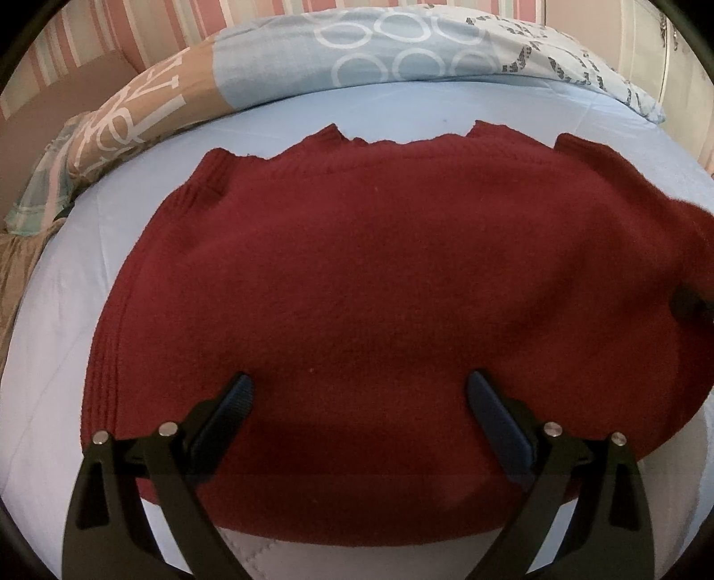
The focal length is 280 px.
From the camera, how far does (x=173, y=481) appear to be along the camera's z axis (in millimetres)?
44

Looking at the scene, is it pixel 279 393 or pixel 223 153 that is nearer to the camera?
pixel 279 393

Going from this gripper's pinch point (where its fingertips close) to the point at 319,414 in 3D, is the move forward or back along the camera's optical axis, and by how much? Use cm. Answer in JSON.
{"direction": "back", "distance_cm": 3.4}

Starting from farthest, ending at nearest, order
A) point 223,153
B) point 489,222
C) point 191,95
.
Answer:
point 191,95, point 223,153, point 489,222

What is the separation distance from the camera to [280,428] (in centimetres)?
9.5

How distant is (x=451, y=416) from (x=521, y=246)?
81mm

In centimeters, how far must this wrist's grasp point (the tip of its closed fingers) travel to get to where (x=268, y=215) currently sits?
9.3

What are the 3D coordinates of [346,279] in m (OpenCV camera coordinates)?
(-0.004, -0.006, 0.112)

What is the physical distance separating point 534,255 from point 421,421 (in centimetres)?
8.7

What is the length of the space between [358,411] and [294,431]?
26mm

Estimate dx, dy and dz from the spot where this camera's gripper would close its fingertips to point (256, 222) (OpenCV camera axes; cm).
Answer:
(-5.5, -7.3, 1.1)

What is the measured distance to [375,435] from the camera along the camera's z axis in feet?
0.30

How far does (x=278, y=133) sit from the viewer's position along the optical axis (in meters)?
0.28

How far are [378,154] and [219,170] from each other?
127 millimetres

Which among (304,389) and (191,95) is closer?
(304,389)

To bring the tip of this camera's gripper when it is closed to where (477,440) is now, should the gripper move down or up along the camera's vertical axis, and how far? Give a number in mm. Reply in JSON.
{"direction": "down", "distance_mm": 21}

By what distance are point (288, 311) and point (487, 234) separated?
95 millimetres

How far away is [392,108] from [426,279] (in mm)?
282

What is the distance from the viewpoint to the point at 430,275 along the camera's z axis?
11.0cm

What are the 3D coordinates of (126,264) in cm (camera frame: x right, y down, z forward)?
(-15.3, -1.9, 13.5)

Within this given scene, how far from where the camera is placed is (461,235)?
0.12 meters

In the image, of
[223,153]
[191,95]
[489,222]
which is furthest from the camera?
[191,95]

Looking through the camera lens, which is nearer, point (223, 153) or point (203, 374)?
point (203, 374)

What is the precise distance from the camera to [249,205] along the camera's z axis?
157mm

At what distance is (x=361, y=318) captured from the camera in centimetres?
10.4

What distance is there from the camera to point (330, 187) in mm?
152

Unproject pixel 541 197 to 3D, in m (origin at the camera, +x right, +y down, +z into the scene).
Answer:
(0.104, -0.054, 0.123)
